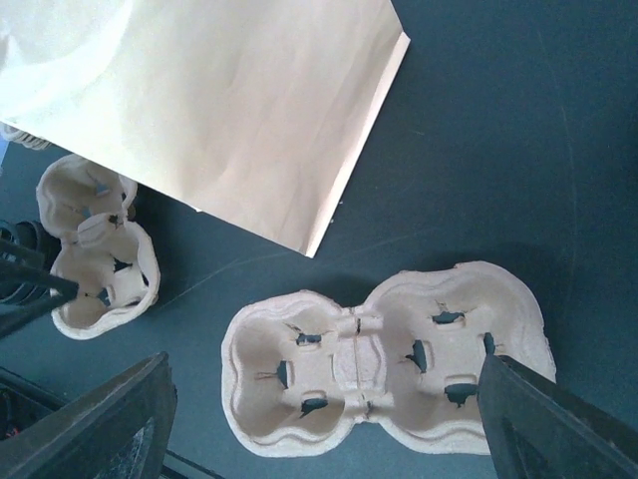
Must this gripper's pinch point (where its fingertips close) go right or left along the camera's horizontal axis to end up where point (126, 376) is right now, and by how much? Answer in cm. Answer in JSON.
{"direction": "left", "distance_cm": 4.2}

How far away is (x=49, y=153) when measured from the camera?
1.831ft

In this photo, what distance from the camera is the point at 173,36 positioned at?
0.171m

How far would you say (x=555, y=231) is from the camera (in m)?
0.255

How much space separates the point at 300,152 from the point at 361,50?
92 mm

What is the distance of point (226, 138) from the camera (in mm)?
220

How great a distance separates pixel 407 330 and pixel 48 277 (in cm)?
26.5

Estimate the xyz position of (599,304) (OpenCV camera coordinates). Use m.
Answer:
(0.174, 0.039, 0.235)

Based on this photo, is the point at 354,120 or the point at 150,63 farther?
the point at 354,120

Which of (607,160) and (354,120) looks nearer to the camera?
(607,160)

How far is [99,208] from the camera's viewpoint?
45.5 cm

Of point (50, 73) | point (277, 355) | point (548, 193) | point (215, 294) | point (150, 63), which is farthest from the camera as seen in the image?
point (215, 294)

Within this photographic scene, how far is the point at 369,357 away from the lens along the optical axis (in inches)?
9.56

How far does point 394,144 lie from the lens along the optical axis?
32.2 cm

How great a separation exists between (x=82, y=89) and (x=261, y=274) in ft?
0.720

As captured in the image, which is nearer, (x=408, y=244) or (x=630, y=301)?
(x=630, y=301)

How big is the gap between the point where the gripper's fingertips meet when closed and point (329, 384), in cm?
21.1

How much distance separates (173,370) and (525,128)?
361mm

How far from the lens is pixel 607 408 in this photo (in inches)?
8.76

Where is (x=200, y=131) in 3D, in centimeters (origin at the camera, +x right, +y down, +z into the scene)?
(-6.0, -5.7, 20.4)

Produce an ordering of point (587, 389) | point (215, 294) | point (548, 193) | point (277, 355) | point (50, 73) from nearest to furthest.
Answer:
point (50, 73) < point (587, 389) < point (548, 193) < point (277, 355) < point (215, 294)

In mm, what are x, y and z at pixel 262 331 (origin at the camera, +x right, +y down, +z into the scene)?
(-40, 70, 300)

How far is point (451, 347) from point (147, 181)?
216 mm

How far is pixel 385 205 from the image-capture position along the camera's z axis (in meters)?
0.312

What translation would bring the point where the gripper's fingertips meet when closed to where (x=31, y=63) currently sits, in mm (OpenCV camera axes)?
(-103, -96, 40)

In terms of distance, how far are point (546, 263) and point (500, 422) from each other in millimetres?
206

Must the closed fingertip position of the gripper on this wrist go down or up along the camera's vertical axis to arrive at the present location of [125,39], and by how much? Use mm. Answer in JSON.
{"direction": "up", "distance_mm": 115}
